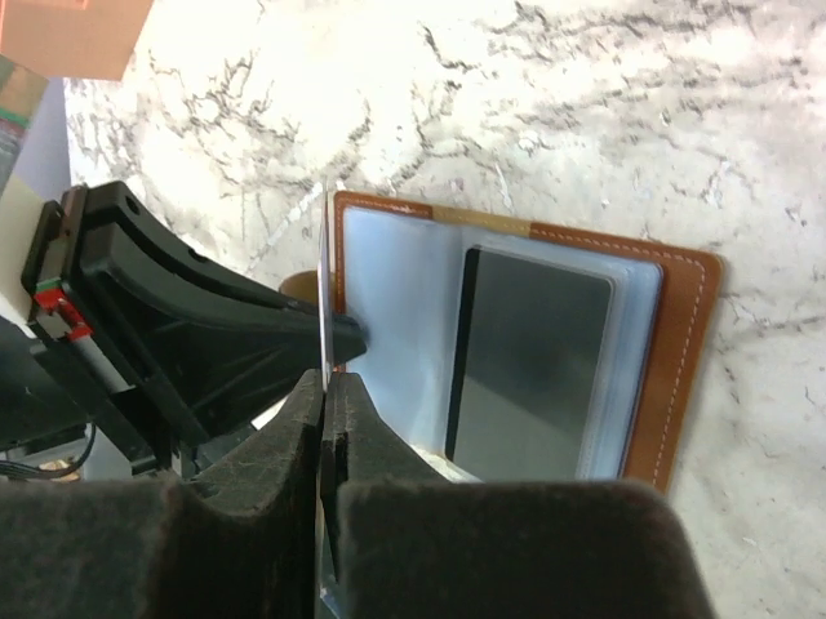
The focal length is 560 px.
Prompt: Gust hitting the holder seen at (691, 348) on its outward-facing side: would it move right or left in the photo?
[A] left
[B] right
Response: [A]

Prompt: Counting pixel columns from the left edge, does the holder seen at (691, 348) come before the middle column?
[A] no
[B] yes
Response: [A]

